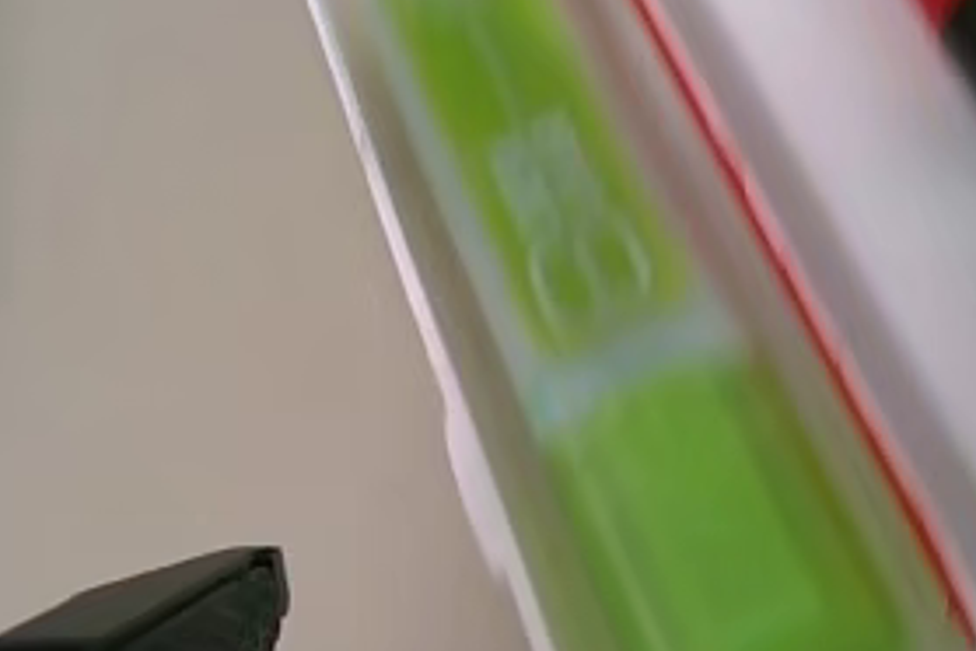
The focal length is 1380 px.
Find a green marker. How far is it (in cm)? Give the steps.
Location: (736, 575)
Opposite edges: (512, 376), (709, 286)
Apparent span = sqrt((709 - 512)^2 + (376 - 286)^2) = 217 px
Physical span: about 2.4 cm
Distance = focal length * physical span / apparent span = 1380 * 2.4 / 217 = 15.3 cm
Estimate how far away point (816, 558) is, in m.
0.14
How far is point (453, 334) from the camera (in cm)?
16.0
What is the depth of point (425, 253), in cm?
16.6
